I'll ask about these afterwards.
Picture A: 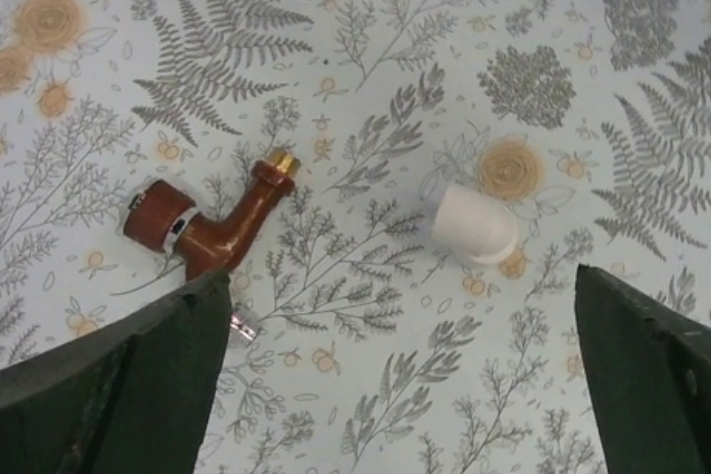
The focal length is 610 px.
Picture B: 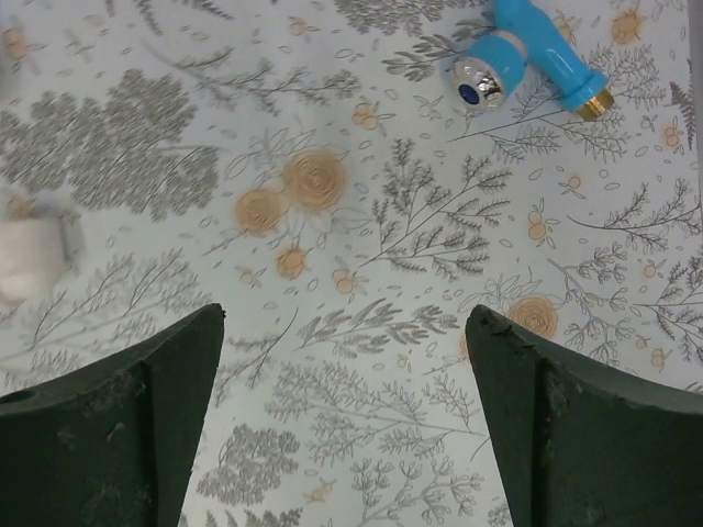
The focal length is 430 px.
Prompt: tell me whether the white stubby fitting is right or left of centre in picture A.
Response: Right

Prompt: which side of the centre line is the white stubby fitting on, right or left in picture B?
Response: Left

